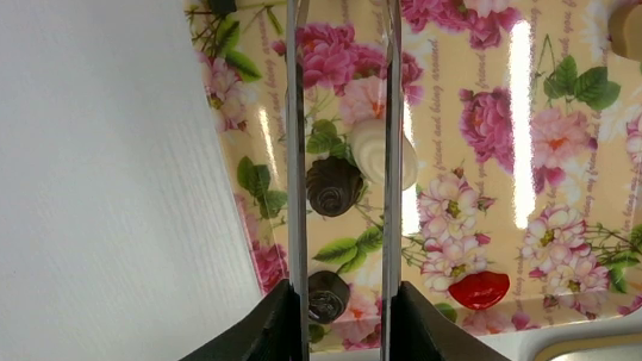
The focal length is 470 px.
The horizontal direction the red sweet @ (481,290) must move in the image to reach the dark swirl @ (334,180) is left.
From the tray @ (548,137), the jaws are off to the left as seen in the photo.
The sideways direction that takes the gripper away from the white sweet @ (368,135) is left.
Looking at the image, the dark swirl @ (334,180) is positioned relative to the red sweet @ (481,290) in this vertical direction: up.
